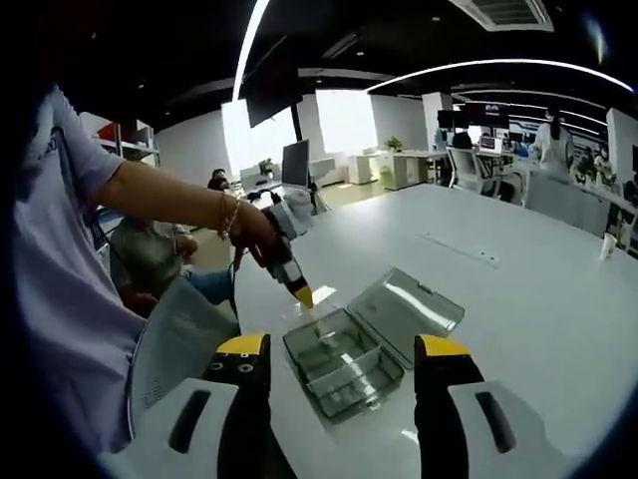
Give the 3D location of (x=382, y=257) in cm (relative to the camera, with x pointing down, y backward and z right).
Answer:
(4.2, -56.2, 13.2)

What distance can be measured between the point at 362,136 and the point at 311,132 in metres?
1.330

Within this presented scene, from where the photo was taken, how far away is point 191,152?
10.292 ft

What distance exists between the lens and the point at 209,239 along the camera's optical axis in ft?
10.972

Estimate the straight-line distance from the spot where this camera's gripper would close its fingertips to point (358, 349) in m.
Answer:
0.223

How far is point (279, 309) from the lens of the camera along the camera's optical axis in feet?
1.438

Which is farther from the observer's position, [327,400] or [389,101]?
[389,101]

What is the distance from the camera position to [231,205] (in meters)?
0.275

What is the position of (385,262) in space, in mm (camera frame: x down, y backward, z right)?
(54, -537, 134)

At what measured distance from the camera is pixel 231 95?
118.70 inches

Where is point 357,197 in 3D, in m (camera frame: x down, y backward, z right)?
(-0.858, -3.916, 0.446)

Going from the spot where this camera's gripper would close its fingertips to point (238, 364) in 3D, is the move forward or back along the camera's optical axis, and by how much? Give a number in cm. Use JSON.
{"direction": "back", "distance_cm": 5.4}

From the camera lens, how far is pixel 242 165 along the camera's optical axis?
367.3 cm

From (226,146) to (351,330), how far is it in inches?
167.32

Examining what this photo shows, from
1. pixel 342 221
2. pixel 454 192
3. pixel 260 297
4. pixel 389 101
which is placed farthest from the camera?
pixel 389 101

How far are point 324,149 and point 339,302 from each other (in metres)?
4.724

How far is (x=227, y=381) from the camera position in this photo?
60mm

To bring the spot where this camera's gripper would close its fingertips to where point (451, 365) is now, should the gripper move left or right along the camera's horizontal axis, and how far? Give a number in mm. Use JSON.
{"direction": "right", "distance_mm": 38}

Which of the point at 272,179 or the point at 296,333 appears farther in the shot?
the point at 272,179

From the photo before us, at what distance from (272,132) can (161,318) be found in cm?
428.3

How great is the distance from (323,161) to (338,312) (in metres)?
2.361

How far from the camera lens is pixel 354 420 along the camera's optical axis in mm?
202

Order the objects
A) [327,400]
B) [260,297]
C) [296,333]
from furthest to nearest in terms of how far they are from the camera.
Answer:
[260,297]
[296,333]
[327,400]

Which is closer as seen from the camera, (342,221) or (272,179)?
(342,221)

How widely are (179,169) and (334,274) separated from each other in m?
4.259

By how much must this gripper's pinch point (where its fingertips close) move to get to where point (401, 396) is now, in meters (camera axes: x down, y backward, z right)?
(0.158, -0.095, 0.082)

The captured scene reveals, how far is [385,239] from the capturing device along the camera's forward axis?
0.651 metres
